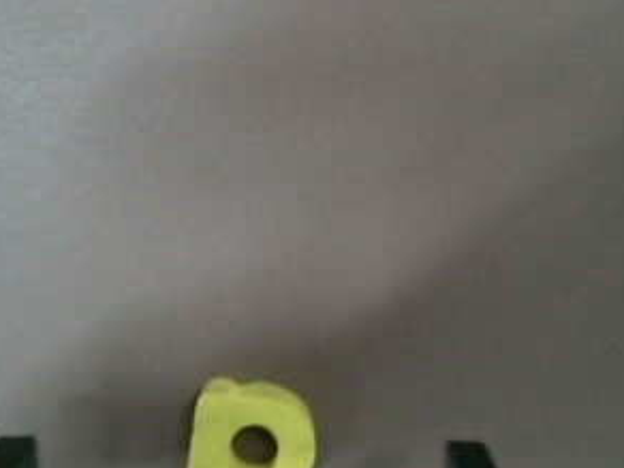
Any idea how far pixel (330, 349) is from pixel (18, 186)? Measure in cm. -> approximately 7.2 centimetres
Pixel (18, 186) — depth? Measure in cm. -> approximately 16.5 centimetres
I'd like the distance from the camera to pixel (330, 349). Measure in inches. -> approximately 6.8 inches
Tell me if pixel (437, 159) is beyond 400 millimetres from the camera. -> no
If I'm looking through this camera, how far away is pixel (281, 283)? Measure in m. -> approximately 0.171 metres
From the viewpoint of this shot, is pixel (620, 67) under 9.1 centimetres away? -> no
